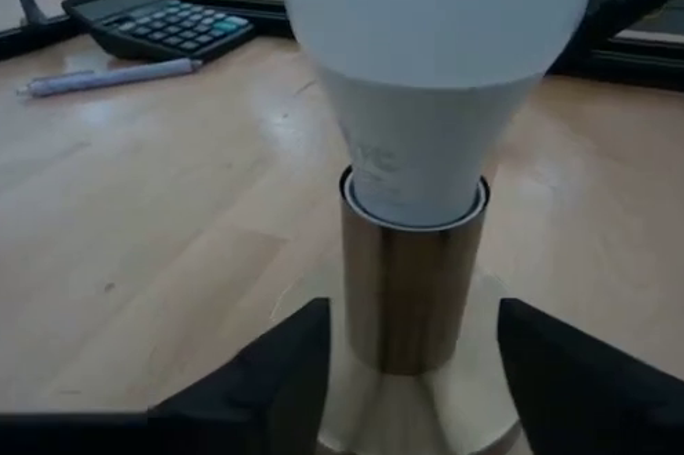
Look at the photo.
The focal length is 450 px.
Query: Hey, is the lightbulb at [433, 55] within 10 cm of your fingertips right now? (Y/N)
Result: Y
